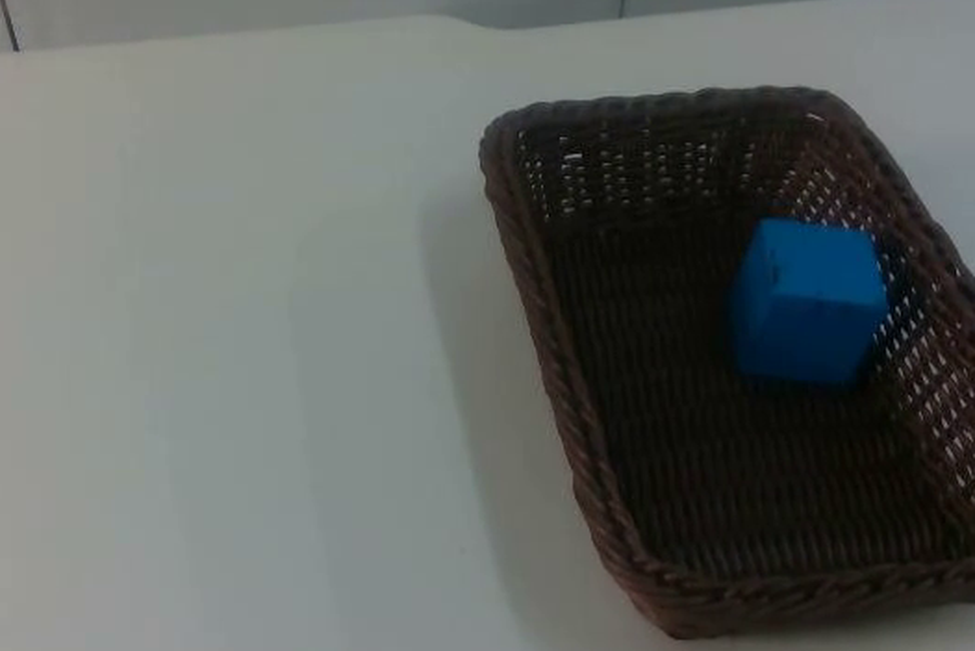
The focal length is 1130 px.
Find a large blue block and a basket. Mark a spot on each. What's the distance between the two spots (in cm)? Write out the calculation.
Large blue block: at (805, 303), depth ≈ 48.4 cm
Basket: at (547, 338), depth ≈ 45.8 cm
Offset in the image plane ≈ 11.3 cm
Depth offset = 48.4 − 45.8 = 2.6 cm
Distance = √(offset in the image plane² + depth offset²) = √(11.3² + 2.6²) = 11.6 cm
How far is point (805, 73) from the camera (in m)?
0.714
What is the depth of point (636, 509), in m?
0.476
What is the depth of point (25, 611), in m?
0.455
